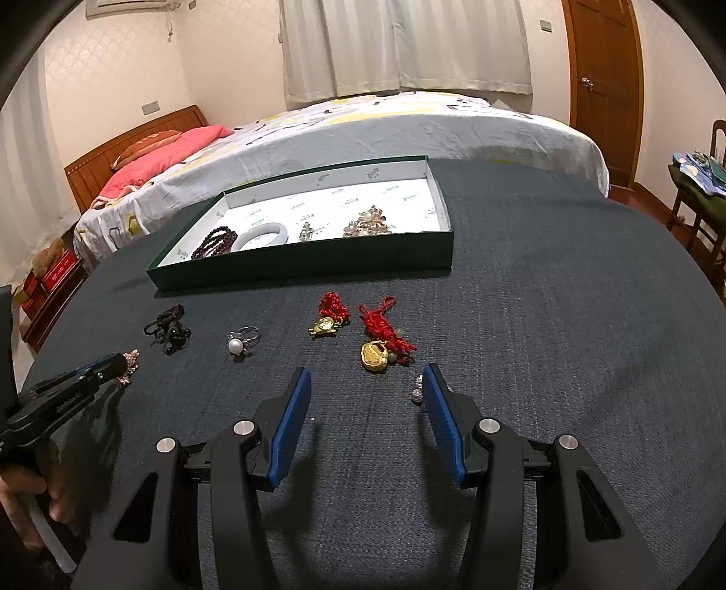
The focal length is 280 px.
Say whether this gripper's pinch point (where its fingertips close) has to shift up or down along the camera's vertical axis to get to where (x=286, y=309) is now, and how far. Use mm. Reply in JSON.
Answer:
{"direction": "up", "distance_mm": 33}

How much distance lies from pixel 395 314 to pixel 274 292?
107 mm

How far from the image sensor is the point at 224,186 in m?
0.594

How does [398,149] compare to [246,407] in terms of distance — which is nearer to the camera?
[246,407]

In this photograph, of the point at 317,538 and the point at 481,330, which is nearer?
the point at 317,538

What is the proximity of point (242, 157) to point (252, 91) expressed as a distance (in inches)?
66.02

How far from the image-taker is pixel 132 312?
0.839ft

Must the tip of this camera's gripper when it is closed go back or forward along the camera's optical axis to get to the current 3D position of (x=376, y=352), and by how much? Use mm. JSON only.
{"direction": "forward", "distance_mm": 33}

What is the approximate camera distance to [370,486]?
11.5cm

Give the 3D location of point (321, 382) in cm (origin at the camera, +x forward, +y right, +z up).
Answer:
(16.2, -2.7, -4.7)

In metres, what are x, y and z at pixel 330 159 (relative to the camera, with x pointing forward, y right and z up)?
(0.524, -0.078, 0.305)

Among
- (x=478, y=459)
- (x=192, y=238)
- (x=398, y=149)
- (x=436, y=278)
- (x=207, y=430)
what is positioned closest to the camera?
(x=478, y=459)

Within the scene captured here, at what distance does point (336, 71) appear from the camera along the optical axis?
133.4 centimetres

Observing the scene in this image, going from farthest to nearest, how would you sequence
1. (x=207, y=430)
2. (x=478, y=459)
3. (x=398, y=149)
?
(x=398, y=149) > (x=207, y=430) > (x=478, y=459)

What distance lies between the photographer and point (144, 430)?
145 millimetres

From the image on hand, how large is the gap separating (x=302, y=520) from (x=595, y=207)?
441mm

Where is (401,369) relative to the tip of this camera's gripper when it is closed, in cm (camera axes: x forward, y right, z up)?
(3.1, 1.9, -0.2)

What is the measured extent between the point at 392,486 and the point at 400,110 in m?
0.718

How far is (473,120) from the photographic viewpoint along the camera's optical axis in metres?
0.428

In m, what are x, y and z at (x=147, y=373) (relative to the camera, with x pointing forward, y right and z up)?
(0.185, -0.195, -0.061)

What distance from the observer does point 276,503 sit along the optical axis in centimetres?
11.1

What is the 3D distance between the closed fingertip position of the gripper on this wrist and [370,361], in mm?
32

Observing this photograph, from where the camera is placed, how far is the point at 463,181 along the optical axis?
357mm

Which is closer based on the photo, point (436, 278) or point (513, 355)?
point (513, 355)

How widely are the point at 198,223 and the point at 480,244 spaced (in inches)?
14.57

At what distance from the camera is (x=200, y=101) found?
153.5cm

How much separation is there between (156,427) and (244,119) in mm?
2325
